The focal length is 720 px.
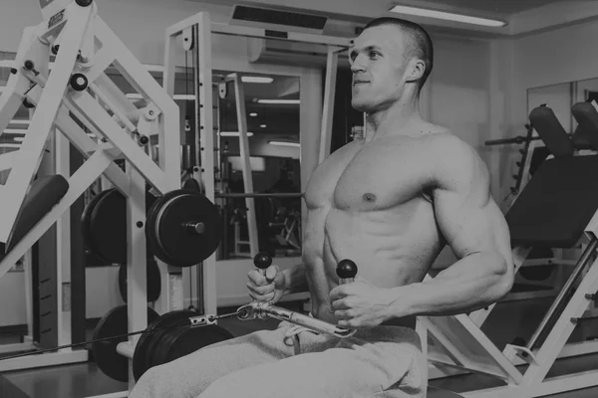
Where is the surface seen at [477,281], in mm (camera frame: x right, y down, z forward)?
(319, 147, 1288)

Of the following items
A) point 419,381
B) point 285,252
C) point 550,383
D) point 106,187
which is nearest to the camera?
point 419,381

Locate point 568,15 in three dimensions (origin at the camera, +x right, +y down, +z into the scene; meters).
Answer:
(2.38, -1.63, 6.39)

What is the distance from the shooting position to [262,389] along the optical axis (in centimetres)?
120

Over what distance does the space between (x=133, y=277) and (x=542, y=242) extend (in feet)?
6.63

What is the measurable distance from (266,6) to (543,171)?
262 centimetres

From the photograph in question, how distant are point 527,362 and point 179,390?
2496 millimetres

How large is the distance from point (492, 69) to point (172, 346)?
18.3 ft

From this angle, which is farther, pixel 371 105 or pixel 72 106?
pixel 72 106

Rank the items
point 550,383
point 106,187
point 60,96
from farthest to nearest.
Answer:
1. point 106,187
2. point 550,383
3. point 60,96

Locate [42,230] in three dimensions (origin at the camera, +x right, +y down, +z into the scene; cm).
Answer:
(-100, 12, 282)

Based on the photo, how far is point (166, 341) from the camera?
2.57 metres

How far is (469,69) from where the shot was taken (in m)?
7.09

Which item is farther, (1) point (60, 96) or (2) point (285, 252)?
(2) point (285, 252)

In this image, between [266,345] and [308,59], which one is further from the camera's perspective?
[308,59]

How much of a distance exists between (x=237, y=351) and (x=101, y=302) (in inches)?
153

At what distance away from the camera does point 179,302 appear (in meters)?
3.09

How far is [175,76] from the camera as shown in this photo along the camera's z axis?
18.0 feet

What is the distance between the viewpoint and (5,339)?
4566 millimetres

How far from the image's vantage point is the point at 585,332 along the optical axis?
487 cm

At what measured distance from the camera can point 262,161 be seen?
5961 millimetres

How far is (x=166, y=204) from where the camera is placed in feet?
8.79

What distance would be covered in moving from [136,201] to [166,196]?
0.38 m
